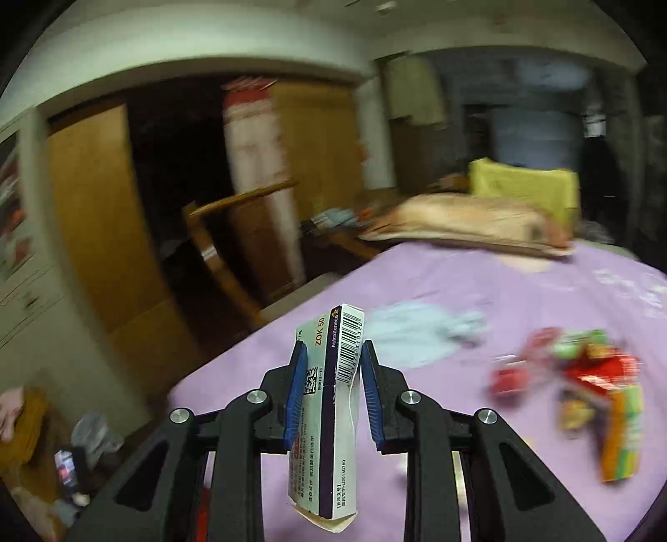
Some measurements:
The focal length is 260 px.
[request] Estimate the camera's range to the surface at column 164, row 163. Measure in m. Reply in plain English.
[reply] In camera coordinates, the surface at column 164, row 163 has a depth of 2.41 m.
[request] Depth reading at the surface at column 519, row 105? Measure in m. Reply in plain English.
[reply] The surface at column 519, row 105 lies at roughly 2.77 m from the camera.
[request] From the camera, how far is the surface at column 246, row 249? Measure in m. Reply in plain English.
[reply] The z-distance from the camera to the surface at column 246, row 249 is 0.97 m.
[request] closer one? the surface at column 188, row 385 / the surface at column 366, row 163
Reply in plain English.
[reply] Between the surface at column 366, row 163 and the surface at column 188, row 385, the nearer to the camera turns out to be the surface at column 188, row 385.
[request] Calculate the distance from the surface at column 366, row 163 to the surface at column 370, row 365. Measure in m. Reply in plain English.
[reply] The distance separating the surface at column 366, row 163 and the surface at column 370, row 365 is roughly 2.72 m.
[request] What depth does the camera see the surface at column 394, row 168 at? Measure in m. Reply in plain English.
[reply] The distance from the camera to the surface at column 394, row 168 comes out to 2.30 m.
